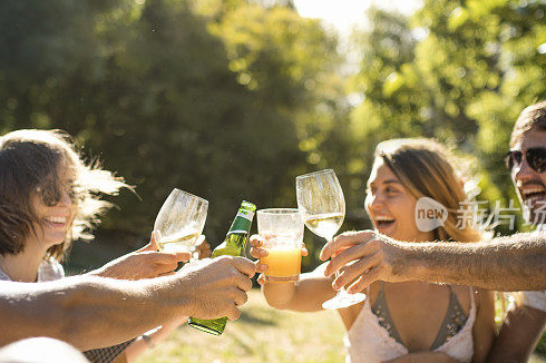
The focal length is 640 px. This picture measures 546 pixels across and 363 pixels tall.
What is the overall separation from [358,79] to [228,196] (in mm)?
6494

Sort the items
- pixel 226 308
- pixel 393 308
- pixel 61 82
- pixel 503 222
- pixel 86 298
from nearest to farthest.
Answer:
pixel 86 298
pixel 226 308
pixel 393 308
pixel 503 222
pixel 61 82

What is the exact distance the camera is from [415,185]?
144 inches

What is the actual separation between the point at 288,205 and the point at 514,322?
15448mm

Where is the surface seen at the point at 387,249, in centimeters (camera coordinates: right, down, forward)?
(49, 30, 282)

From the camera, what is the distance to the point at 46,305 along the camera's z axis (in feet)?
6.54

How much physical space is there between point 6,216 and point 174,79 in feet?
49.2

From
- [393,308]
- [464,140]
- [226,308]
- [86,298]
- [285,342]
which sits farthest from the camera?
[464,140]

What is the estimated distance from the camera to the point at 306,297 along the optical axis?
345 centimetres

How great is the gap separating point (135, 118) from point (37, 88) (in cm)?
275

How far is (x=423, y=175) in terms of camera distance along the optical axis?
12.0 feet

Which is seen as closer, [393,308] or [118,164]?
[393,308]

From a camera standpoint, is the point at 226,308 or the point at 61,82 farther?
the point at 61,82

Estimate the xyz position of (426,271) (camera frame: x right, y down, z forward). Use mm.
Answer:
(672, 398, 2864)

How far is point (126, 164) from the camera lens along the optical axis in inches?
677

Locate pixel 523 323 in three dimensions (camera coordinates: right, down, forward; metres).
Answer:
(1.41, 0.81, 3.72)

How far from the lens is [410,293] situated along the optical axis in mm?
3560

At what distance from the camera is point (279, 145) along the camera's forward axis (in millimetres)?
18290

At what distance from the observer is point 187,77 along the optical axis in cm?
1788

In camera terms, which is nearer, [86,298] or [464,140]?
[86,298]

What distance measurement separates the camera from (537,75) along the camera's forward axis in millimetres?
10413

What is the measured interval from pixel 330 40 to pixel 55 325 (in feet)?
66.6

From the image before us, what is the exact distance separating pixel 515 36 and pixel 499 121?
1979 millimetres
